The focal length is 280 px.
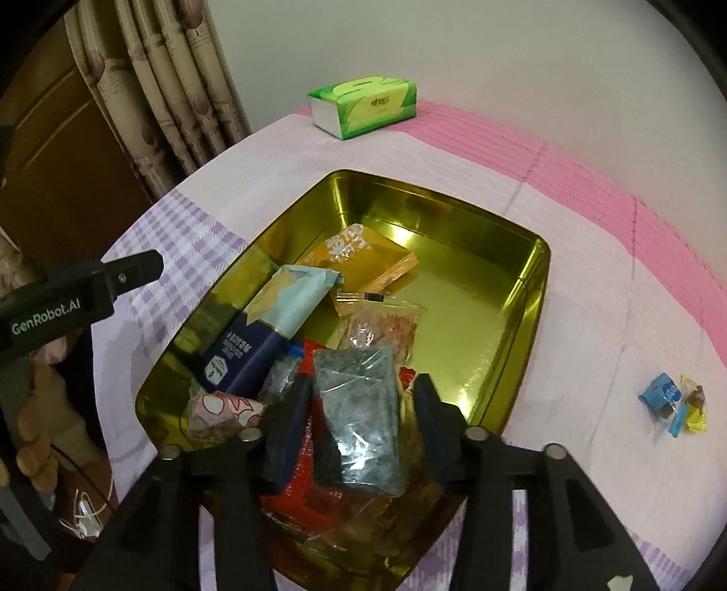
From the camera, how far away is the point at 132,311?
223 millimetres

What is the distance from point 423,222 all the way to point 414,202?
0.063 ft

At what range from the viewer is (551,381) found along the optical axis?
0.500 feet

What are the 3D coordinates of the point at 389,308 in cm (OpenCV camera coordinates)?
(1.6, 0.0, 16.8)

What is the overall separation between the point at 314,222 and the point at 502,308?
159mm

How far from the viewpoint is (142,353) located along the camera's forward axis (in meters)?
0.19

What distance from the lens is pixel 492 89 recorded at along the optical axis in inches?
11.53

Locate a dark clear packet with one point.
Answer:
(359, 409)

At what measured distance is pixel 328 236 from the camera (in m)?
0.23

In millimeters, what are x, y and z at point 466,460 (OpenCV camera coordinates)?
(30, 44, 68)

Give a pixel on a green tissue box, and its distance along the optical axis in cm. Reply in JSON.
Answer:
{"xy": [364, 107], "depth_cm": 30.1}

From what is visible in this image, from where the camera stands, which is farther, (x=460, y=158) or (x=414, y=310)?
(x=460, y=158)

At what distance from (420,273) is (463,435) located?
146mm

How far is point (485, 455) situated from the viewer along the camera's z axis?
0.210ft

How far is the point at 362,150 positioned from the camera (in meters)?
0.31

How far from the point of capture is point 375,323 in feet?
0.53

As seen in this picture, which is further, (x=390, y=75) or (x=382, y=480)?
(x=390, y=75)

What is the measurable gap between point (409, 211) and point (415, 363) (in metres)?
0.12

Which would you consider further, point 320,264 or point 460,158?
point 460,158

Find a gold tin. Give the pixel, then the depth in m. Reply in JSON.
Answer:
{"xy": [540, 291], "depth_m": 0.136}
